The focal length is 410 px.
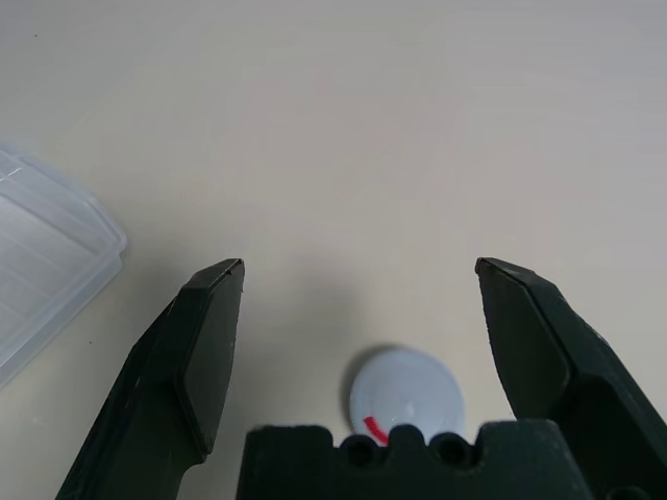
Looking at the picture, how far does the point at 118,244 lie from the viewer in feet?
0.72

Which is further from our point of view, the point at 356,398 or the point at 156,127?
the point at 156,127

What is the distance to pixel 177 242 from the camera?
225 mm

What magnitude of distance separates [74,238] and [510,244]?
0.25 m

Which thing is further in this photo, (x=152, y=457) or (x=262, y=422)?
(x=262, y=422)

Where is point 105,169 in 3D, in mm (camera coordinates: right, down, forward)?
(-132, -48, 242)

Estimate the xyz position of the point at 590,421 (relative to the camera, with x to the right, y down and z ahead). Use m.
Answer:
(0.049, 0.032, 0.077)

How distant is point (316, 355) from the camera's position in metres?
0.20

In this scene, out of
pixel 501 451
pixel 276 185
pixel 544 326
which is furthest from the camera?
pixel 276 185

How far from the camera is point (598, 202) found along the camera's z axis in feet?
0.91

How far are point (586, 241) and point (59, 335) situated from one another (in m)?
0.30

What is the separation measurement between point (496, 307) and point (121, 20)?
0.36 m

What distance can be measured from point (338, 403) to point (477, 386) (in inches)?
2.71

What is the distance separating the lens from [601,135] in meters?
0.32

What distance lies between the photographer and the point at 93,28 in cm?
31.7

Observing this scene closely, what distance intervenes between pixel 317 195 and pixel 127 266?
0.11m

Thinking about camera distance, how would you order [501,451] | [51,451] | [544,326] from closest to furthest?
[501,451] → [544,326] → [51,451]

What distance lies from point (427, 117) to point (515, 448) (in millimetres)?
281

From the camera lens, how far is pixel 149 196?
23.7cm

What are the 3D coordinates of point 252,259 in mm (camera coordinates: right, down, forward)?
(-41, 6, 224)

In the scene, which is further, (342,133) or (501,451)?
(342,133)

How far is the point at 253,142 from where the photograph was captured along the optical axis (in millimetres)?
271

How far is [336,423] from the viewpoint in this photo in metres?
0.18
